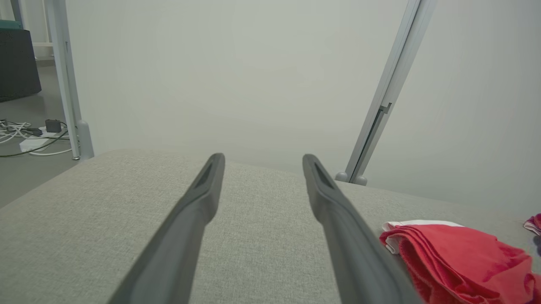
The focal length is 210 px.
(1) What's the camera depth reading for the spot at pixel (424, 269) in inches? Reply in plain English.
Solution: 8.5 inches, roughly.
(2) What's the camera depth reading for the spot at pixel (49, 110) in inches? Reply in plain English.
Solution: 53.9 inches, roughly.
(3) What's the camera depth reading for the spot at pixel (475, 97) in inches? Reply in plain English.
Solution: 23.7 inches, roughly.
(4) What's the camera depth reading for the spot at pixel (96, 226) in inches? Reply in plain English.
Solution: 9.4 inches, roughly.
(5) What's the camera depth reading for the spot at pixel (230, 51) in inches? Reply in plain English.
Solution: 24.3 inches, roughly.
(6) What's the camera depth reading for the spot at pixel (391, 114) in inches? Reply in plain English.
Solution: 25.5 inches, roughly.
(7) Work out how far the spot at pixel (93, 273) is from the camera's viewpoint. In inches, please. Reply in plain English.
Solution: Depth: 7.4 inches.
